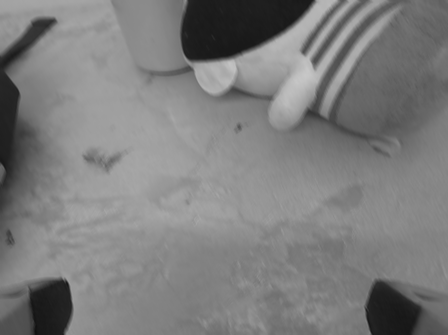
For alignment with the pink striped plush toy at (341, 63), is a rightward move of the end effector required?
Yes.

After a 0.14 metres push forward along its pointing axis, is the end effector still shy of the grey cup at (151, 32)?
Yes.

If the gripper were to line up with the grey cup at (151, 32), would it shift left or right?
The lateral correction needed for the grey cup at (151, 32) is to the left.

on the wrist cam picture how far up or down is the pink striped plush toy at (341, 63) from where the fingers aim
To bring the jaws onto the pink striped plush toy at (341, 63) vertically in the wrist view, the gripper should travel 0.061 metres up.

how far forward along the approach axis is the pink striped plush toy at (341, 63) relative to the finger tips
For the fingertips to be even with the pink striped plush toy at (341, 63), the arm must advance 0.110 metres.

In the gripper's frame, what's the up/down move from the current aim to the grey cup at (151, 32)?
Measured in the wrist cam image, the grey cup at (151, 32)'s vertical distance from the end effector's aim line is 0.077 metres up.

